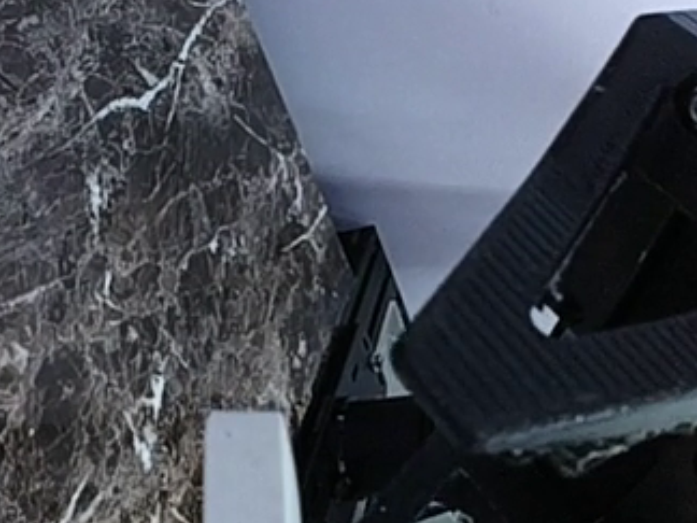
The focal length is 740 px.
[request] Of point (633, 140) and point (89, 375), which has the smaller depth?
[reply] point (633, 140)
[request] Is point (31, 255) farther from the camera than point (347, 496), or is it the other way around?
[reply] point (347, 496)
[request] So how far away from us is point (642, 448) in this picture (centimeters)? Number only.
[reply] 14.9
